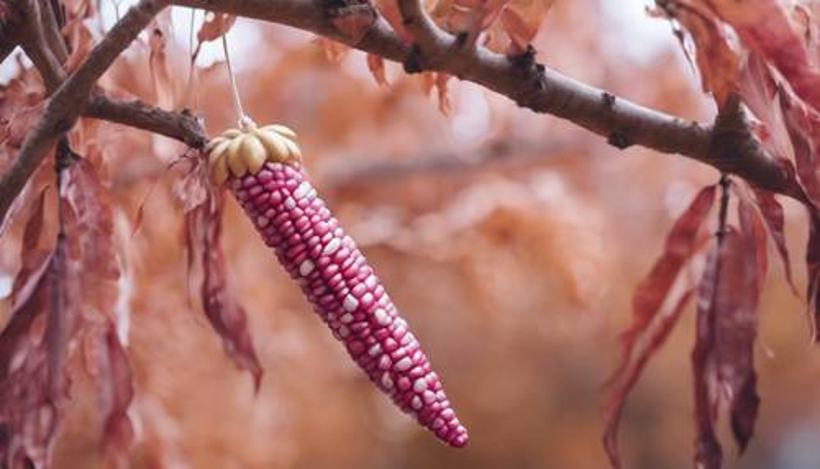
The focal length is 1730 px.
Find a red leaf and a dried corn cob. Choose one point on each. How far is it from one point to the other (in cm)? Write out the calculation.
Red leaf: at (218, 281), depth ~ 87.1 cm
Dried corn cob: at (328, 268), depth ~ 74.6 cm
Offset in the image plane ~ 6.2 cm
Depth offset = 87.1 - 74.6 = 12.5 cm
Straight-line distance = sqrt(offset in the image plane**2 + depth offset**2) = sqrt(6.2**2 + 12.5**2) = 14.0 cm
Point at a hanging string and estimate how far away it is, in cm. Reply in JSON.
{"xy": [233, 86], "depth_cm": 81.3}
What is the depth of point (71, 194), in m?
0.804
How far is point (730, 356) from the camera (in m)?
0.873
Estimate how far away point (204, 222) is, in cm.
83.9
